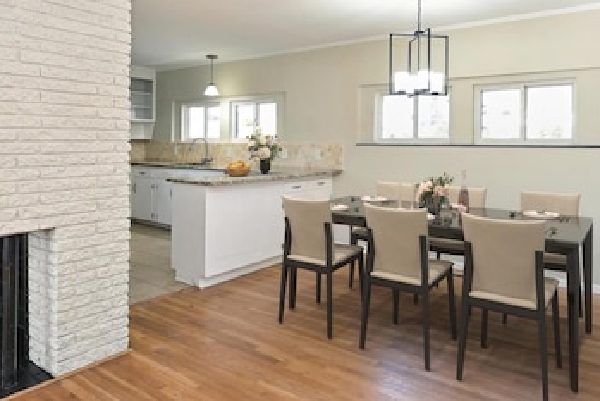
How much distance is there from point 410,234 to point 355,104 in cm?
281

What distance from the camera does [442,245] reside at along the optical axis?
152 inches

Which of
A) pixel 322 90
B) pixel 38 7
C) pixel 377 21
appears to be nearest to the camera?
pixel 38 7

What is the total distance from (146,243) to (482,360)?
4264 mm

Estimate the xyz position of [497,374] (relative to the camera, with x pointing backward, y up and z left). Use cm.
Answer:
(-283, -96, -112)

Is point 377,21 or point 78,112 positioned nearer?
point 78,112

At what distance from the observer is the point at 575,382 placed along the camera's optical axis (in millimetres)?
2628

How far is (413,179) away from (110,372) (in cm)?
347

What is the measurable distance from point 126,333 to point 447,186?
2792mm

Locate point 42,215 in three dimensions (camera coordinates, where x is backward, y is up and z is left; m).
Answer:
(-2.52, -0.07, 1.36)

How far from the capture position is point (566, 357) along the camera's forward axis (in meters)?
3.05

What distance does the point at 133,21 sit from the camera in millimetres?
4758

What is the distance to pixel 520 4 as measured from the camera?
12.8 feet

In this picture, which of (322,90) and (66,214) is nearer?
(66,214)

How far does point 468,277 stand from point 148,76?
6604 millimetres

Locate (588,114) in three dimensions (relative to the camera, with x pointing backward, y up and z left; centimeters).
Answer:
(-411, 78, -256)

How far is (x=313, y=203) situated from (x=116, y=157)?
4.40 ft

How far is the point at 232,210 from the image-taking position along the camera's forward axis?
4.45 metres

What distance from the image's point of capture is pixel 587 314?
3.42m

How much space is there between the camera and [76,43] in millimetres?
2542

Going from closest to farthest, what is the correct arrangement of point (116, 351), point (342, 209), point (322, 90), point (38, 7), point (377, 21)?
point (38, 7) < point (116, 351) < point (342, 209) < point (377, 21) < point (322, 90)

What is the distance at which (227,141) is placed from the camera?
23.0 feet

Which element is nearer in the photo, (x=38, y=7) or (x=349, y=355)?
(x=38, y=7)
